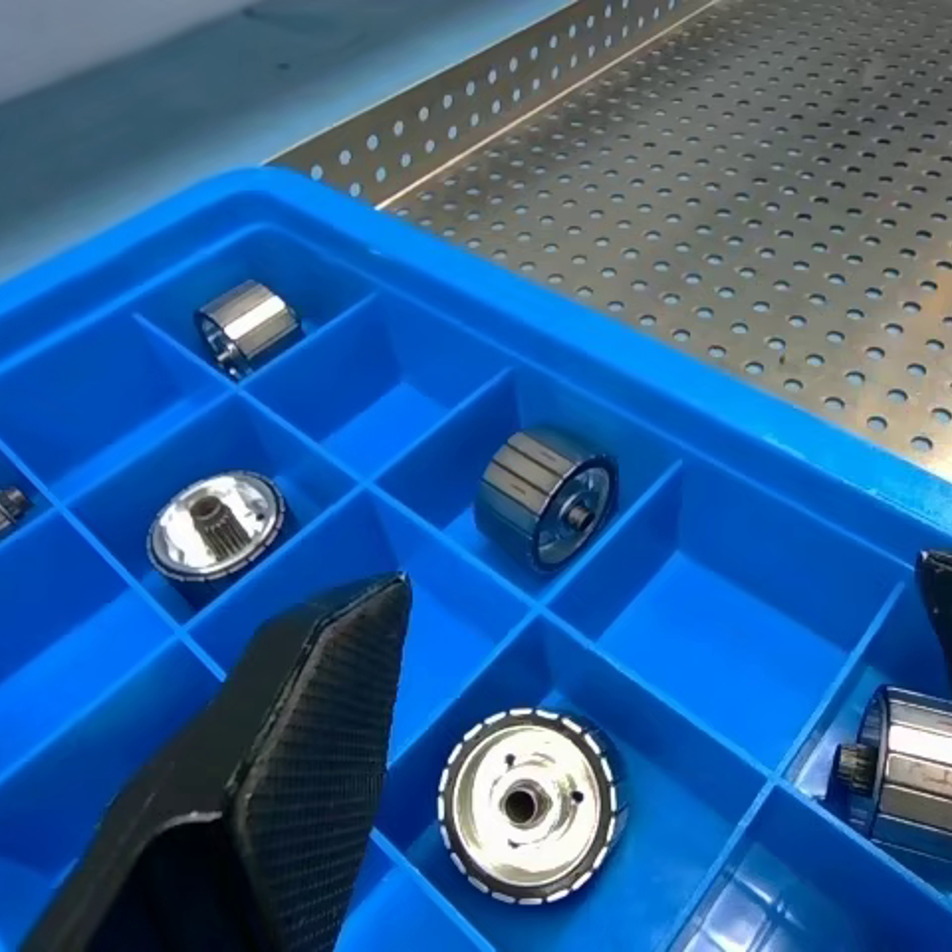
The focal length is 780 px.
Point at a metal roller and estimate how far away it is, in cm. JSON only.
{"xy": [550, 486], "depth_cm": 19.1}
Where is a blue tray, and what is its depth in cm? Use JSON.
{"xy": [734, 615], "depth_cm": 20.9}
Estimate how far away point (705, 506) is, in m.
0.197
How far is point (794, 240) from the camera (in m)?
0.350
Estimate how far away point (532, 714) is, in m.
0.172
